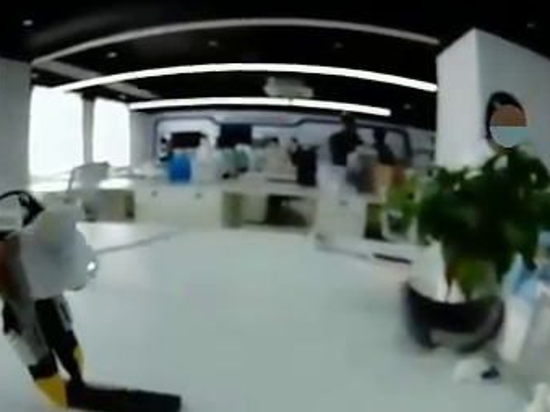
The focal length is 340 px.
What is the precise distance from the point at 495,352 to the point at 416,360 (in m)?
0.132

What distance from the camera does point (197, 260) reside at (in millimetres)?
810

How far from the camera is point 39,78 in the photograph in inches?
169.11

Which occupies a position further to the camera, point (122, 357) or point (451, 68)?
point (451, 68)

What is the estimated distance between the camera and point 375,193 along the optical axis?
3.190m

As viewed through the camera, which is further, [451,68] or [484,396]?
[451,68]

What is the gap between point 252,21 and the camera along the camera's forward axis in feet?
11.900

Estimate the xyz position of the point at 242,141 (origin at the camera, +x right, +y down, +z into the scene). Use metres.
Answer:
(-0.524, -1.083, 5.681)

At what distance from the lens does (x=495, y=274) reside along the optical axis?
438 mm

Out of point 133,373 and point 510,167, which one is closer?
point 133,373

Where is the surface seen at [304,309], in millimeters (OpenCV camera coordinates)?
(52, 177, 573)

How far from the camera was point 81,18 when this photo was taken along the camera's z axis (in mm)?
2980

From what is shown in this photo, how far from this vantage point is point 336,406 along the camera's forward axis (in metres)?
0.318

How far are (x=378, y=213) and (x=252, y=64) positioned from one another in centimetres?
339.1

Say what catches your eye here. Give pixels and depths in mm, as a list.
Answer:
- white table (292,343): 454 mm
- potted green plant (474,245): 461 mm
- small white bottle (516,330): 372 mm

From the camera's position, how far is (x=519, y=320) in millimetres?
371

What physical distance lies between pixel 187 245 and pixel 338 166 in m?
2.830

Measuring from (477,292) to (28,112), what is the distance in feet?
16.833
